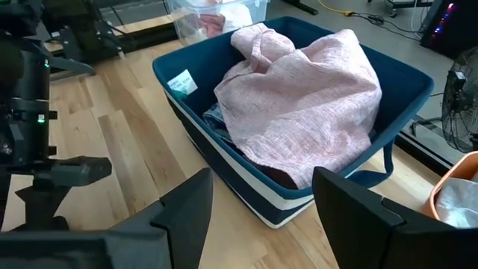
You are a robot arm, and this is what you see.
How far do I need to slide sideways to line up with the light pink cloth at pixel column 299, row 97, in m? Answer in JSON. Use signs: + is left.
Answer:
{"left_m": -0.06}
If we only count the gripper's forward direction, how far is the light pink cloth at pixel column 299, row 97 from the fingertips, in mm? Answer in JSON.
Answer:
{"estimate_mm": 213}
